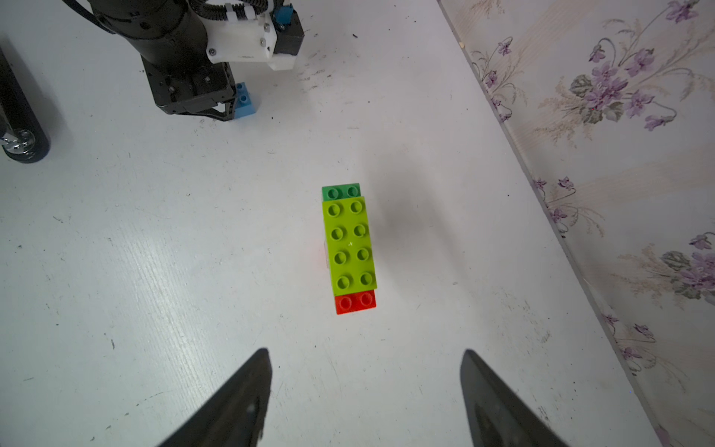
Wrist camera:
If y coordinates were measured upward from the bottom edge of the photo, which of the green block @ (353, 278) or the small blue lego brick @ (244, 109) would have the smaller y? Answer: the green block
Trimming the image upward from its lower edge, which of the green block @ (353, 278) or the small blue lego brick @ (244, 109) is the last to be trimmed off? Answer: the small blue lego brick
Gust hitting the small blue lego brick @ (244, 109) on its centre-facing side: would it move left or right in the photo? Answer: left
Does moving the small blue lego brick @ (244, 109) leftward, as the camera sees it, eat into the gap between it and the green block @ (353, 278)? Answer: no
